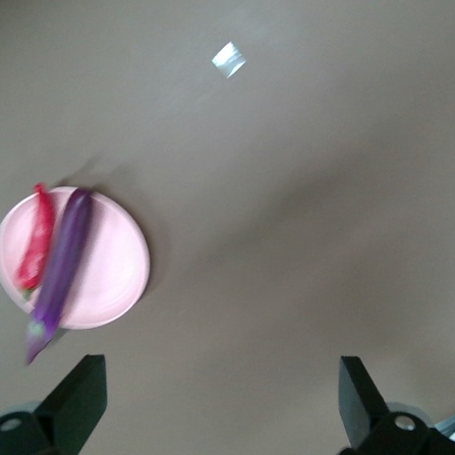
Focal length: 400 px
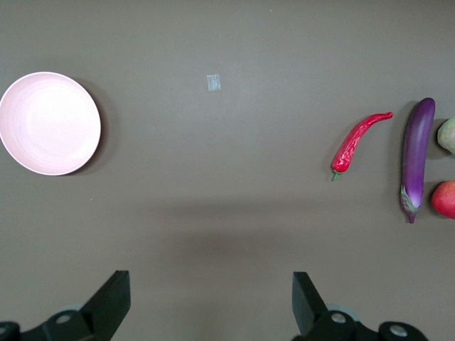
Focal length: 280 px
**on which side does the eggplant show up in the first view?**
left

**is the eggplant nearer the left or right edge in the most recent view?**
right

